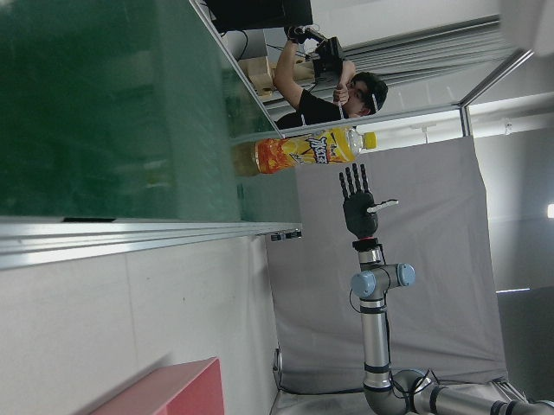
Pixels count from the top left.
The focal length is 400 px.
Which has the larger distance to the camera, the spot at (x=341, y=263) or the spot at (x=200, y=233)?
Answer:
The spot at (x=341, y=263)
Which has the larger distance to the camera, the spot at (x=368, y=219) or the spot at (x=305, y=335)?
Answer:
The spot at (x=305, y=335)
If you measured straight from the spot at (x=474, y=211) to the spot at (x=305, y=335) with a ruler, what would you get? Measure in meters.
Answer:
About 0.89 m
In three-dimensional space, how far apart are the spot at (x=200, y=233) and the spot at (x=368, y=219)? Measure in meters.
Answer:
About 1.03 m
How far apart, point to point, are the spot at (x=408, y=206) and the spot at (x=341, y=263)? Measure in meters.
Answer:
About 0.37 m
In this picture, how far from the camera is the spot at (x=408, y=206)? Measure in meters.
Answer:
About 1.69 m
